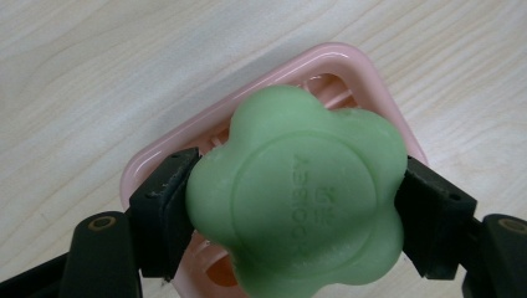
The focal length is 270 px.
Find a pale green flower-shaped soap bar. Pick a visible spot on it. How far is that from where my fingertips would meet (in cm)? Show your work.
Where the fingertips would meet: at (286, 167), depth ~ 11.4 cm
Pale green flower-shaped soap bar: at (291, 189), depth ~ 6.9 cm
Ahead = object depth - fingertip depth = 6.9 - 11.4 = -4.5 cm
Right of the fingertips ~ -0.2 cm
Down from the fingertips ~ 0.3 cm
Distance = sqrt(ahead**2 + right**2 + down**2) = sqrt((-4.5)**2 + (-0.2)**2 + 0.3**2) = 4.5 cm
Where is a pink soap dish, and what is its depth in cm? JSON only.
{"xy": [332, 71], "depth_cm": 12.2}
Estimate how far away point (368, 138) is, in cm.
7.1
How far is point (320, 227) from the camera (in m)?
0.071
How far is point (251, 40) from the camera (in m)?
0.141
